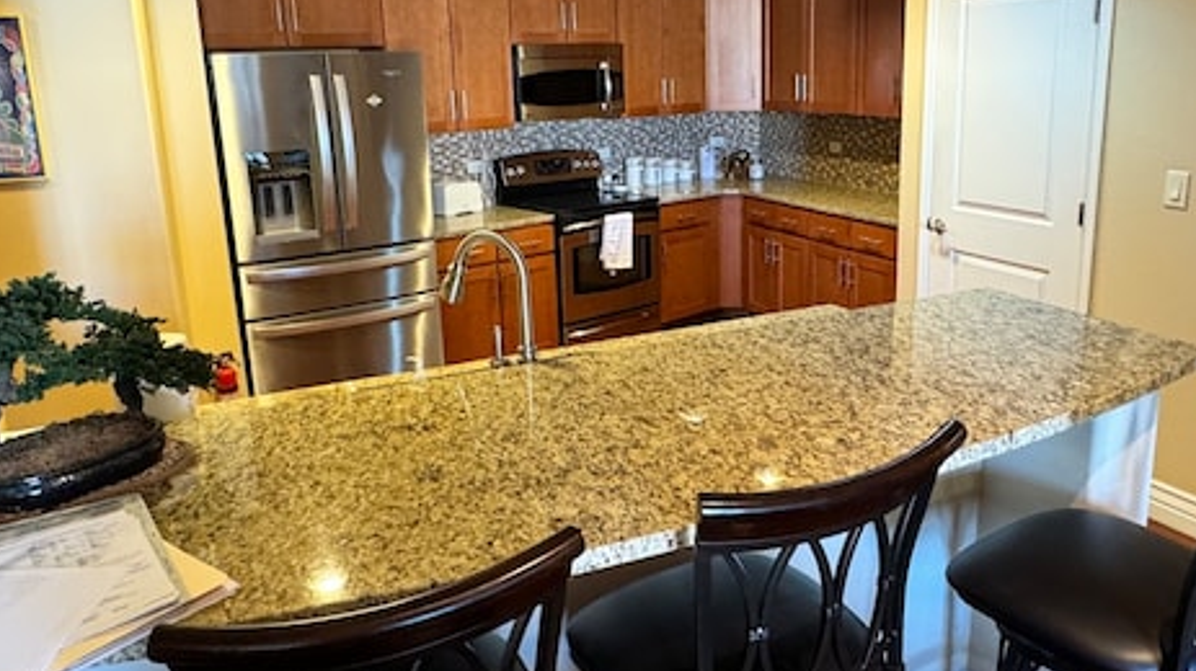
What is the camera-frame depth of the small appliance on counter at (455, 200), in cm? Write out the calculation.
Edges: (432, 198), (484, 198)
Physical size parallel to the image plane: about 27.8 cm
Size in pixels = 484 - 432 = 52 px
Focal length: about 890 px
Depth = focal length * physical size / size in pixels = 890 * 27.8 / 52 = 475.8 cm
